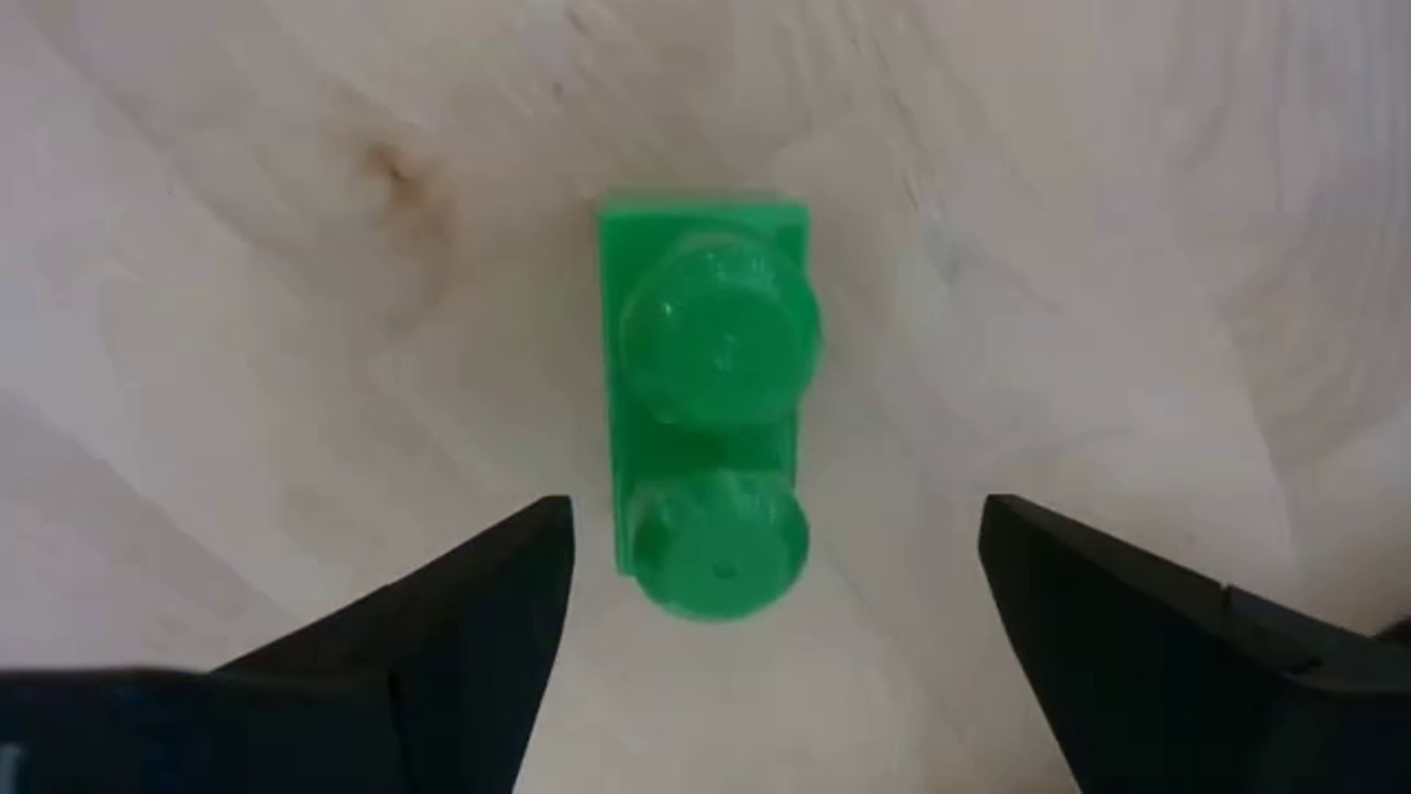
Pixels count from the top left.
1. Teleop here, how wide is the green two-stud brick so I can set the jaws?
28 mm
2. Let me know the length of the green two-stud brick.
62 mm
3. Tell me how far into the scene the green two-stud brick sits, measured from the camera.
94 mm
